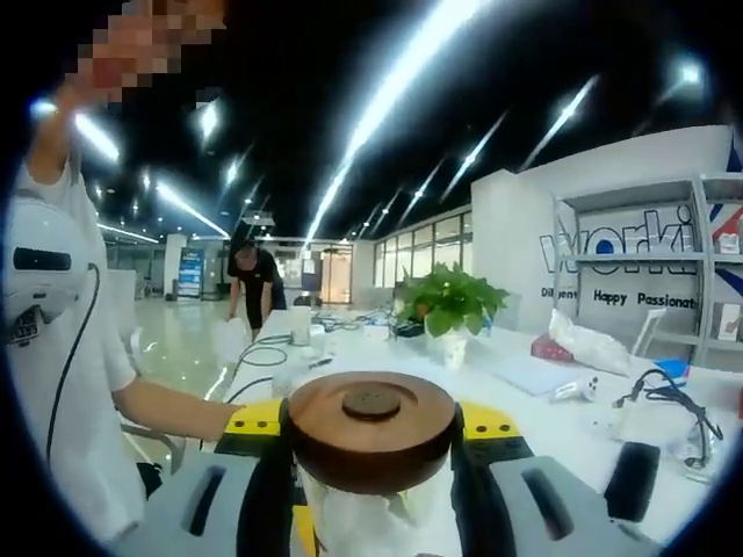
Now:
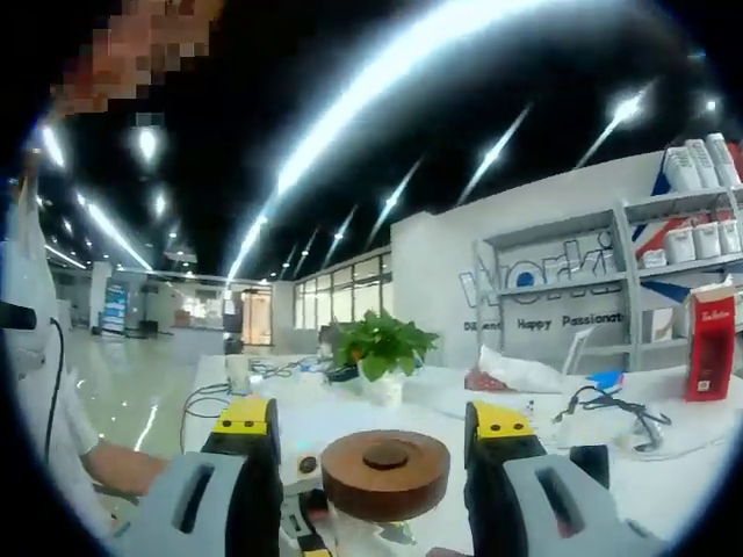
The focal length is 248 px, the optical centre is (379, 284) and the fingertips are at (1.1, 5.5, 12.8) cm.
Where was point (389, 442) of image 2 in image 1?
[378, 385]
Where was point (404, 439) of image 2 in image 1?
[400, 382]
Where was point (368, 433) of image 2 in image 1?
[359, 374]
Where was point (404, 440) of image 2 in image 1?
[399, 384]
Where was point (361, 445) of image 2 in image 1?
[341, 386]
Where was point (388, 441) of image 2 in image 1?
[377, 384]
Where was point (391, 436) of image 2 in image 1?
[385, 379]
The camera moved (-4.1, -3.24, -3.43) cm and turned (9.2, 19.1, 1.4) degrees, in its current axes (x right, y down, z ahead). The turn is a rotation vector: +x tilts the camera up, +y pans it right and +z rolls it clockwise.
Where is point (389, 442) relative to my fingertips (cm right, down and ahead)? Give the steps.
Same point in image 1: (378, 385)
Lens distortion: large, but it mostly cancels out here
With the camera's turn undone = (378, 385) rotated by (-9.2, -19.1, -1.4) degrees = (291, 445)
Parallax in x = 291 - 389 = -98 px
Pixels from centre = 291 - 379 = -88 px
Depth = (focal length * move right - pixels from centre * move ahead) / parallax = (248 * (-4.1) - (-88) * (-3.43)) / (-98) = (-1016.8 - 301.84) / (-98) = -1318.64 / (-98) = 13.5 cm
Right of the camera ~ 0.6 cm
Down from the camera ~ 10.1 cm
Offset = (right, down, depth) - fingertips = (0.6, 10.1, 13.5) - (1.1, 5.5, 12.8) = (-0.5, 4.6, 0.7) cm
Between the fingers? no
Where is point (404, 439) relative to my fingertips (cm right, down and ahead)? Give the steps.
Same point in image 1: (400, 382)
Lens distortion: large, but it mostly cancels out here
With the camera's turn undone = (400, 382) rotated by (-9.2, -19.1, -1.4) degrees = (317, 436)
Parallax in x = 317 - 404 = -87 px
Pixels from centre = 317 - 379 = -62 px
Depth = (focal length * move right - pixels from centre * move ahead) / parallax = (248 * (-4.1) - (-62) * (-3.43)) / (-87) = (-1016.8 - 212.66) / (-87) = -1229.46 / (-87) = 14.1 cm
Right of the camera ~ 1.7 cm
Down from the camera ~ 10.3 cm
Offset = (right, down, depth) - fingertips = (1.7, 10.3, 14.1) - (1.1, 5.5, 12.8) = (0.6, 4.8, 1.3) cm
Between the fingers? no
